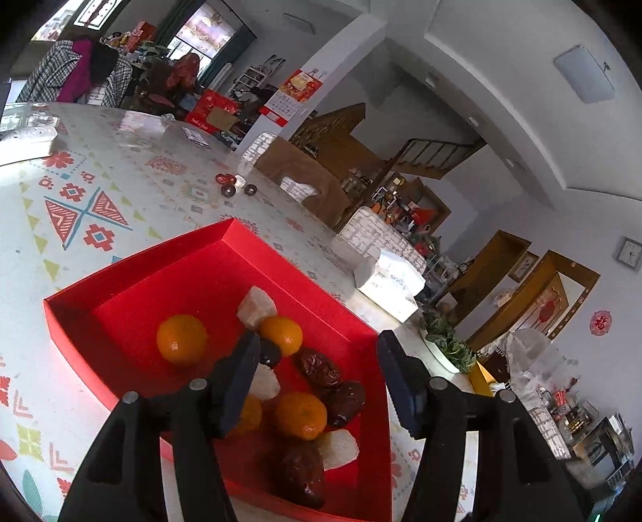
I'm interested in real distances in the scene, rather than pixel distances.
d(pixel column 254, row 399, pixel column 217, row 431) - 0.070 meters
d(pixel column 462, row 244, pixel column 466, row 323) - 1.988 meters
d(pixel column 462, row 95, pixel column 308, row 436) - 3.771 meters
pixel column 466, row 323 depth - 2.895 meters
